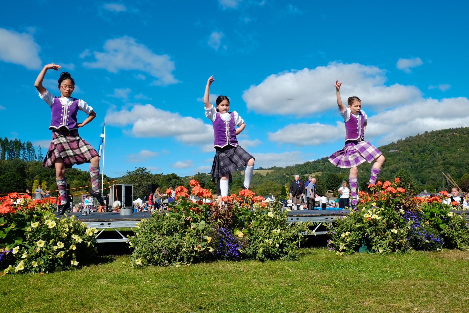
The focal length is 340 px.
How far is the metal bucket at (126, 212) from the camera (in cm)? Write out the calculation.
Edge pixels: (119, 212), (132, 212)
Actual span ≈ 23.7 cm
Span in the image = 132 − 119 = 13 px
Distance = focal length × actual span / span in the image = 340 × 23.7 / 13 = 619.8 cm
